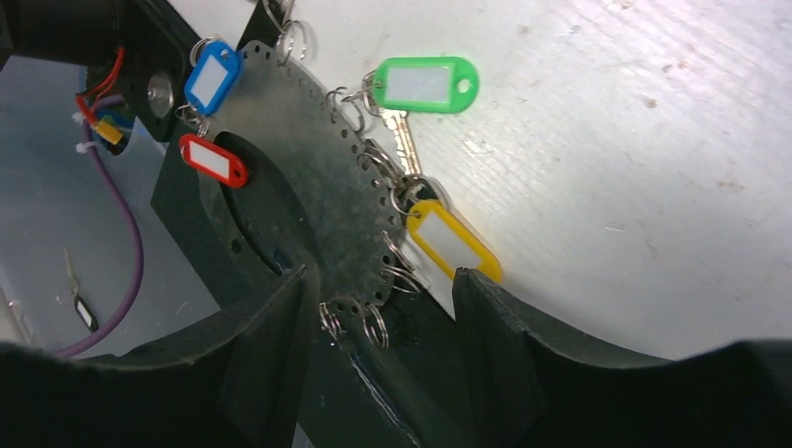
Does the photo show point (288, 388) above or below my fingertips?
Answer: In the photo, point (288, 388) is below the fingertips.
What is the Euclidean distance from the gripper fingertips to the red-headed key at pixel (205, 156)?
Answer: Something like 0.156 m.
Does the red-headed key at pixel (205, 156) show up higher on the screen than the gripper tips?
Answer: Yes.
